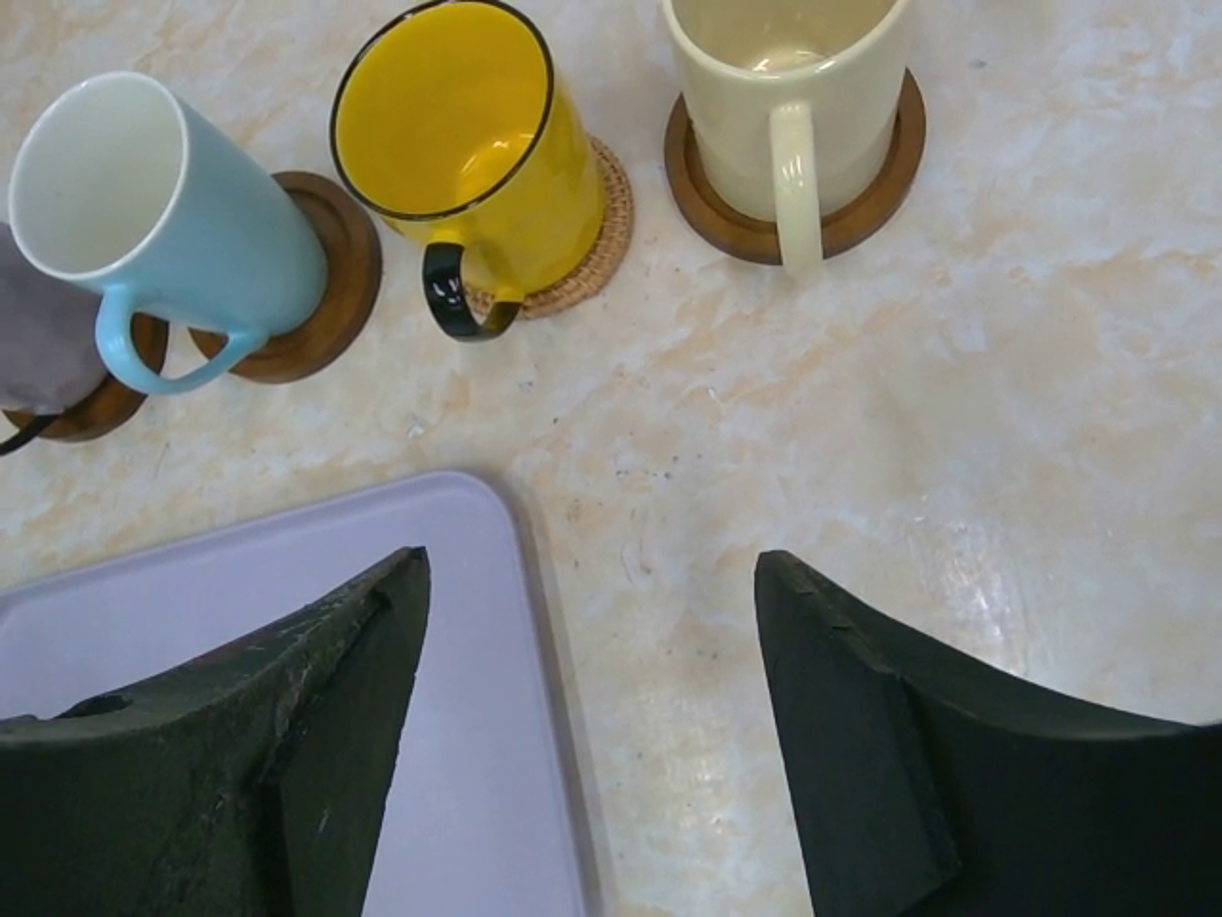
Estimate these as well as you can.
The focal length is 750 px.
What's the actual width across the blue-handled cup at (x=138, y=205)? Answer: 3.2 inches
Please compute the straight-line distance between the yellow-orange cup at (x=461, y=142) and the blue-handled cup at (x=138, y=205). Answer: 5.4 inches
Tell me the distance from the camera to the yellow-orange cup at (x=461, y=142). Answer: 13.1 inches
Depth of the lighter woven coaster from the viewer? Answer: 13.1 inches
